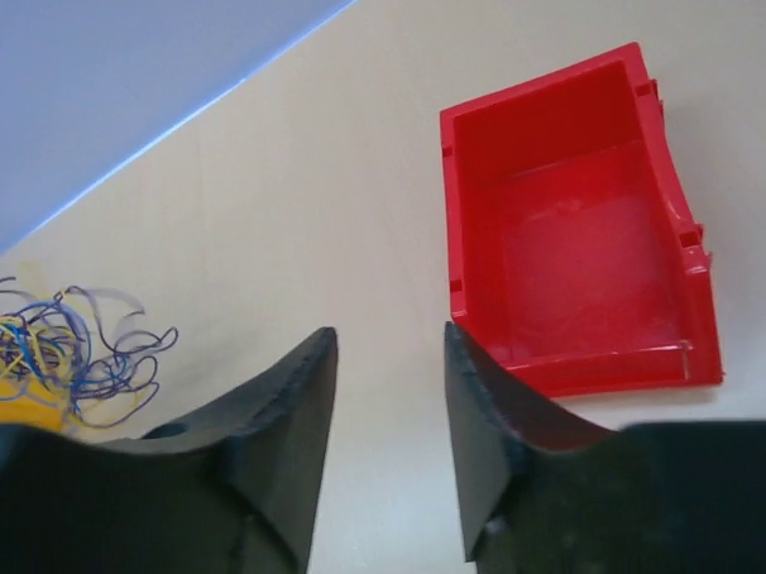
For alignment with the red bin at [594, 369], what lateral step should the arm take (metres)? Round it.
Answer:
0.10 metres to the right
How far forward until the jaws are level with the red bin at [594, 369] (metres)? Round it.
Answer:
0.05 metres
